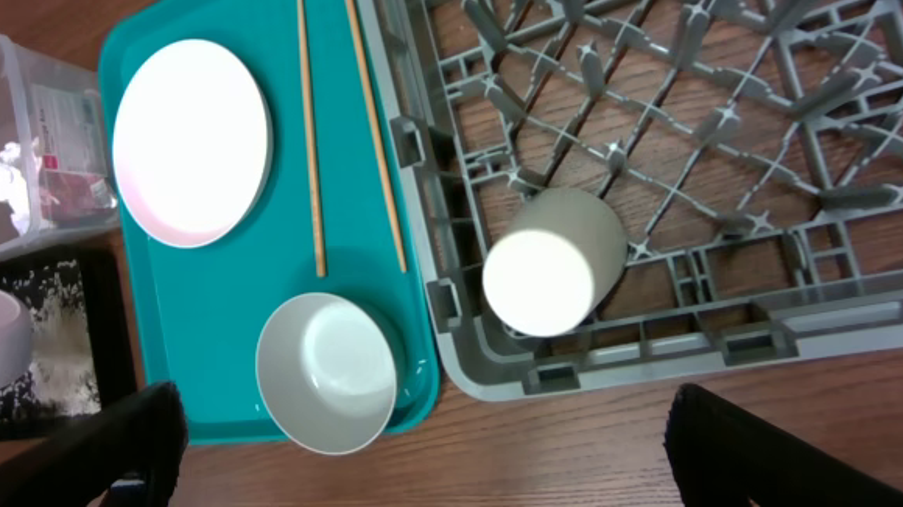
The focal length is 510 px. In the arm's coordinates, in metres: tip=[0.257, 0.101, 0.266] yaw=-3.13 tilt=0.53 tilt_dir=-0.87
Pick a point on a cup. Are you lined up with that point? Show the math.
Cup: pixel (555, 265)
Going straight down, the gripper lands at: (542, 288)
Gap right in the picture ≈ 0.005 m
Gap up in the picture ≈ 0.012 m
Picture right, in the arm's axes = (cos(yaw), sin(yaw)) = (cos(-3.13), sin(-3.13)) = (-1.000, -0.012)
Picture up, in the arm's axes = (-sin(yaw), cos(yaw)) = (0.012, -1.000)
Move = gap right × picture right + gap up × picture up = 0.005 × (-1.000, -0.012) + 0.012 × (0.012, -1.000) = (-0.005, -0.012) m
Goal = tip + move = (0.257, 0.101) + (-0.005, -0.012) = (0.252, 0.089) m
Distance to move = √((-0.005)² + (-0.012)²) = 0.013 m
Lined up (within 0.02 m)? 0.013 < 0.02, so yes
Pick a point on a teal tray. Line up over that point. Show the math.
Teal tray: pixel (212, 290)
Going straight down, the gripper lands at: (542, 288)
Gap right in the picture ≈ -0.316 m
Gap up in the picture ≈ -0.037 m
Picture right, in the arm's axes = (cos(yaw), sin(yaw)) = (cos(-3.13), sin(-3.13)) = (-1.000, -0.012)
Picture up, in the arm's axes = (-sin(yaw), cos(yaw)) = (0.012, -1.000)
Move = gap right × picture right + gap up × picture up = -0.316 × (-1.000, -0.012) + (-0.037) × (0.012, -1.000) = (0.316, 0.041) m
Goal = tip + move = (0.257, 0.101) + (0.316, 0.041) = (0.573, 0.142) m
Distance to move = √(0.316² + 0.041²) = 0.319 m
Lined up before the move (within 0.02 m)? 0.319 ≥ 0.02, so no
